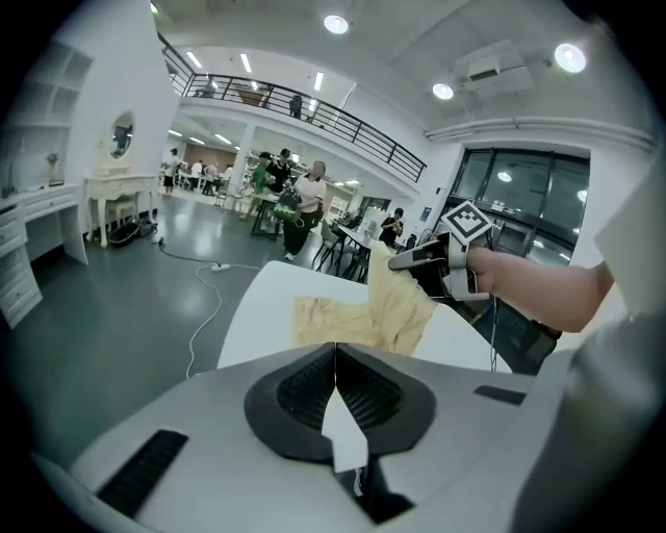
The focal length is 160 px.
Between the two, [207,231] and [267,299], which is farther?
[207,231]

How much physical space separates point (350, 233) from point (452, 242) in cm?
202.8

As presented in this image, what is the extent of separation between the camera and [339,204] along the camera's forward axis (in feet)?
23.752

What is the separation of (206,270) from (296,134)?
4.075 m

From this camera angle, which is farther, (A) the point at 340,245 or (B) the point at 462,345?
(A) the point at 340,245

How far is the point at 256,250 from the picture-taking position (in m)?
2.308

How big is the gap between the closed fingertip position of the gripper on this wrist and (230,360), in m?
0.239

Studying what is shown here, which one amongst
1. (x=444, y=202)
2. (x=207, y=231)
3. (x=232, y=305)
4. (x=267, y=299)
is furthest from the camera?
(x=444, y=202)

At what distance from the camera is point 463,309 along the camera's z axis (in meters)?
3.093

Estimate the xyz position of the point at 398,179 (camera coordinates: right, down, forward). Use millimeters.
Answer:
(2054, -2831, 4544)

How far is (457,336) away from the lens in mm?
580

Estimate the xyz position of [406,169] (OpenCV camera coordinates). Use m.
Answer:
(2.425, -3.306, 4.579)

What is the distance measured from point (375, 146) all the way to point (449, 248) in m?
5.456

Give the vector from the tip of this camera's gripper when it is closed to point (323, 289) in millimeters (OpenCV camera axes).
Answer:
(-50, 30, 444)

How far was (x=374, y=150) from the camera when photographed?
13.632 feet

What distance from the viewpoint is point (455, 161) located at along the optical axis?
3.521 metres

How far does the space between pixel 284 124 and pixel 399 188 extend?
3.949 m

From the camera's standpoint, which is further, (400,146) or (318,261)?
(400,146)

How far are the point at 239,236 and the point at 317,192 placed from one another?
1.575 m

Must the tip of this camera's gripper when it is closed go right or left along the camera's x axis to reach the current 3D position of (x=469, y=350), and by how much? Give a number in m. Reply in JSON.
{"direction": "right", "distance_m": 0.574}

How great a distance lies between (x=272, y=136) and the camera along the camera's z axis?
3.723 metres

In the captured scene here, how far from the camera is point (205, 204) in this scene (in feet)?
11.361

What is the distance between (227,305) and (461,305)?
4.519 meters

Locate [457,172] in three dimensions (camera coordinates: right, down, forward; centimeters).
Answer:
(376.1, -289.8, 368.1)

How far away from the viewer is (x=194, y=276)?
1270 mm

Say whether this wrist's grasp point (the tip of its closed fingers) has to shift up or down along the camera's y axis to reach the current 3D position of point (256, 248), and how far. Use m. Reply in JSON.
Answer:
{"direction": "up", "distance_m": 0.345}

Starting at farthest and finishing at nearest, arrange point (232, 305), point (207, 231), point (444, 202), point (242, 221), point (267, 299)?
1. point (444, 202)
2. point (242, 221)
3. point (207, 231)
4. point (232, 305)
5. point (267, 299)
